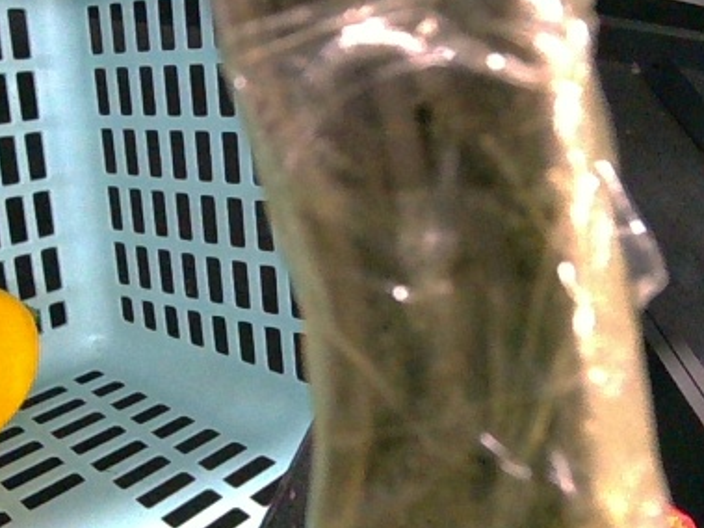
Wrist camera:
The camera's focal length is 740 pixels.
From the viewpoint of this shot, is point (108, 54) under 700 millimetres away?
yes

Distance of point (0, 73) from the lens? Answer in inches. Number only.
12

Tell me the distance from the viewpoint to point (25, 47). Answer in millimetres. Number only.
300

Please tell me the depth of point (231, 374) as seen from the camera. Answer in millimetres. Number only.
312

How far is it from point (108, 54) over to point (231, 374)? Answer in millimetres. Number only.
145

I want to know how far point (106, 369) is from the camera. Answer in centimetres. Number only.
34

